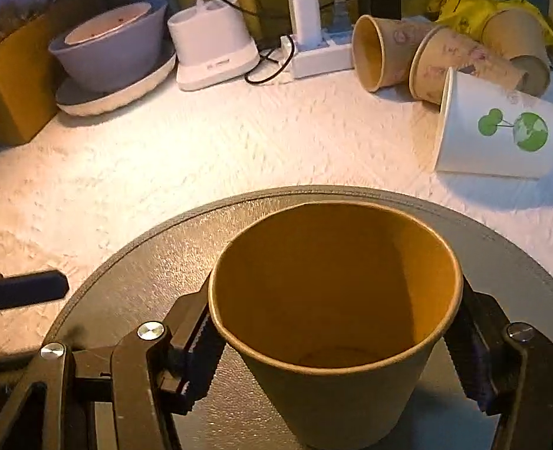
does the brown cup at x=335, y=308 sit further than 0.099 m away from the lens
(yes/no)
yes
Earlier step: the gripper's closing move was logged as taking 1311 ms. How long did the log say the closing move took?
1311 ms
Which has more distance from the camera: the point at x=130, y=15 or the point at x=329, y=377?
the point at x=130, y=15
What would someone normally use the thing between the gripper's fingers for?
Holding drinks
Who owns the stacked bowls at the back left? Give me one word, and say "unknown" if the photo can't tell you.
Unknown
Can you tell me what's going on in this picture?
A black gripper is around a brown cup over a round grey mat, with toppled cups, stacked bowls and white devices on the pale tabletop behind.
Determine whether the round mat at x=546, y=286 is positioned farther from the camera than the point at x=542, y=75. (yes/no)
no
